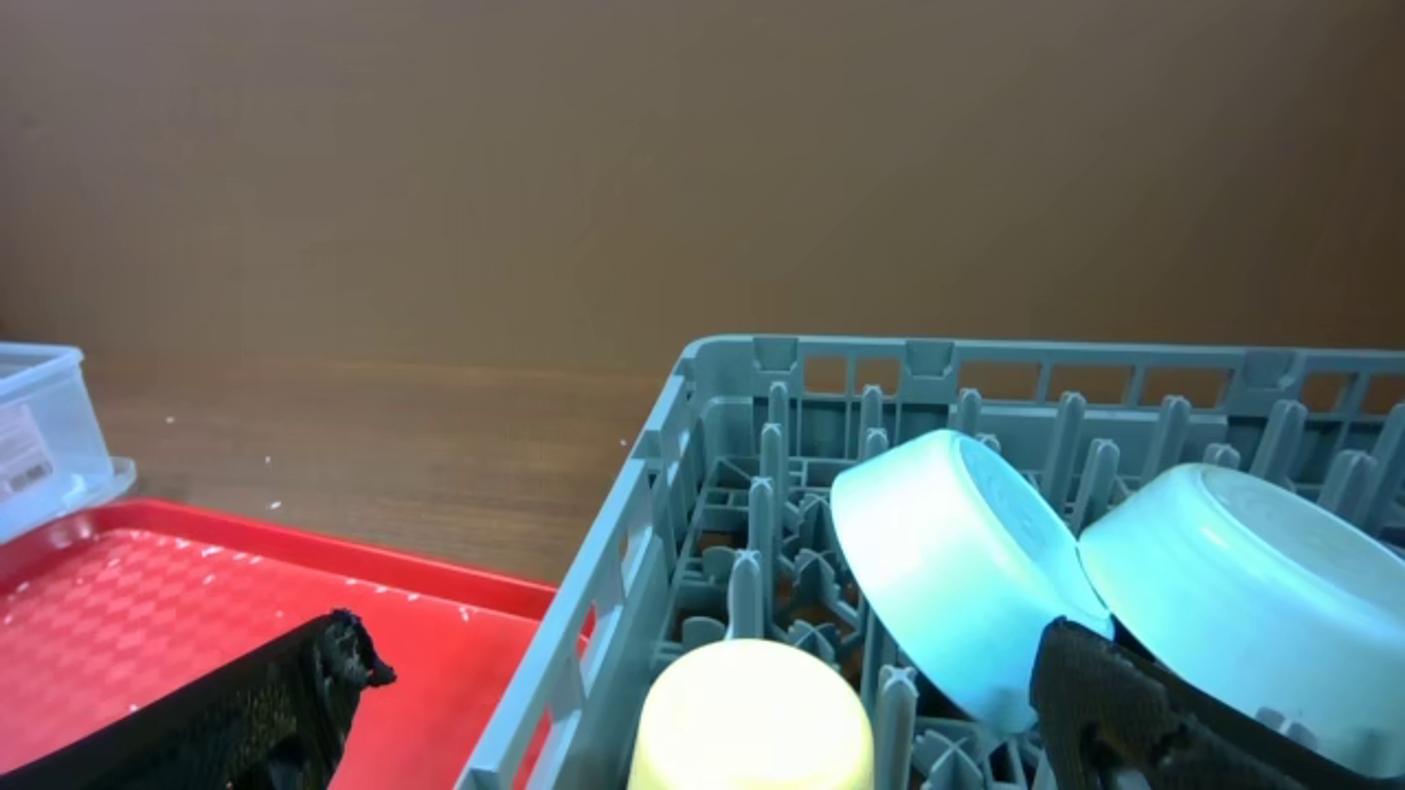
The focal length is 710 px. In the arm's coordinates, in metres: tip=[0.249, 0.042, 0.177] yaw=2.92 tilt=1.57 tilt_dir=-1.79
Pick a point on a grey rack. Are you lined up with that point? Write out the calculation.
Grey rack: pixel (710, 562)
Going straight down, the gripper lands: below the picture
Gap right in the picture ≈ 0.000 m
Gap up in the picture ≈ 0.232 m
Picture right, in the arm's axes = (cos(yaw), sin(yaw)) = (cos(2.92), sin(2.92)) = (-0.976, 0.220)
Picture up, in the arm's axes = (-sin(yaw), cos(yaw)) = (-0.220, -0.976)
Move = gap right · picture right + gap up · picture up = 0.000 · (-0.976, 0.220) + 0.232 · (-0.220, -0.976) = (-0.051, -0.226) m
Goal = tip + move = (0.249, 0.042) + (-0.051, -0.226) = (0.198, -0.184) m
Distance to move = √((-0.051)² + (-0.226)²) = 0.232 m
Lined up (within 0.02 m)? 0.232 ≥ 0.02, so no
